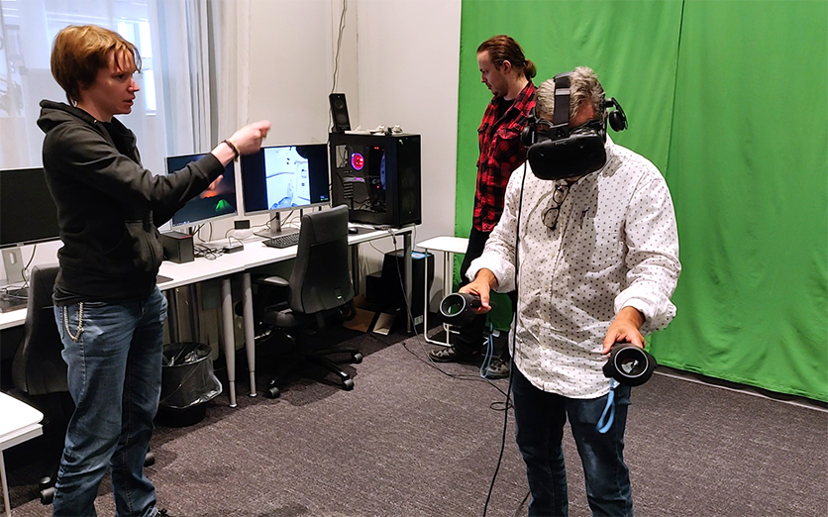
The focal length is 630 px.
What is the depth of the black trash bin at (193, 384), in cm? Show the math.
Edge pixels: (189, 342), (189, 426)
True size ≈ 37.6 cm
Apparent size = 426 - 342 = 84 px
Depth = focal length * true size / apparent size = 630 * 37.6 / 84 = 282.0 cm
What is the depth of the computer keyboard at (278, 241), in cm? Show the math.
Edge pixels: (263, 244), (299, 235)
True size ≈ 19.8 cm
Apparent size = sqrt((299 - 263)^2 + (244 - 235)^2) = 37 px
Depth = focal length * true size / apparent size = 630 * 19.8 / 37 = 337.1 cm
